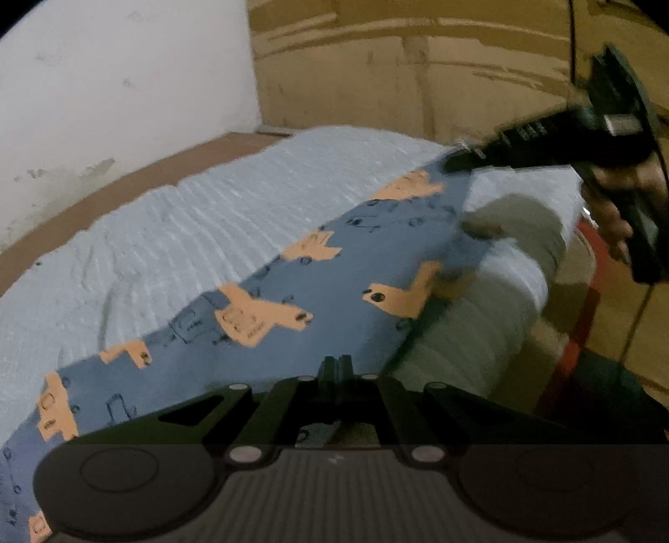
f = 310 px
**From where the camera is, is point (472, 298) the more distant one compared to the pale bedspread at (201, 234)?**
nope

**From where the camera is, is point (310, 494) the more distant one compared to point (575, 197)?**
nope

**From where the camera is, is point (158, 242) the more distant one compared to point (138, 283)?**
yep

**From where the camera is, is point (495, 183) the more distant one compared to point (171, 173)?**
nope

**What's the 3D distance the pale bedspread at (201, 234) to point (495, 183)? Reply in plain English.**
It's about 39.9 centimeters.

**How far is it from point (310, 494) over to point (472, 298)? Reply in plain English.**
I get 19.4 centimeters.

